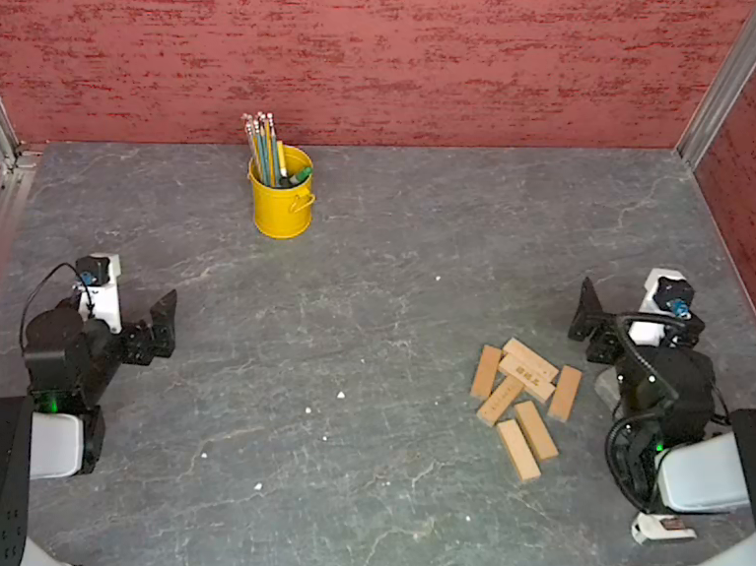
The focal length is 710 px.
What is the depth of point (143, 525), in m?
0.84
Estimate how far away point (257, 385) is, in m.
0.96
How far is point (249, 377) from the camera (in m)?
0.97
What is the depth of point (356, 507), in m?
0.86
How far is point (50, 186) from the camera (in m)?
1.19
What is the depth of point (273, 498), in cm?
86.6
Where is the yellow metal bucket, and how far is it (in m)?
(282, 211), 1.063 m
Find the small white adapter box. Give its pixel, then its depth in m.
(647, 527), 0.823 m
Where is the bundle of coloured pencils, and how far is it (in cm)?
(271, 160), 105.3 cm
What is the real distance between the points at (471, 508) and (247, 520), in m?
0.27
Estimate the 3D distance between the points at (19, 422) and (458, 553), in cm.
53.8
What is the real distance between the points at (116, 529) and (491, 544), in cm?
44.0
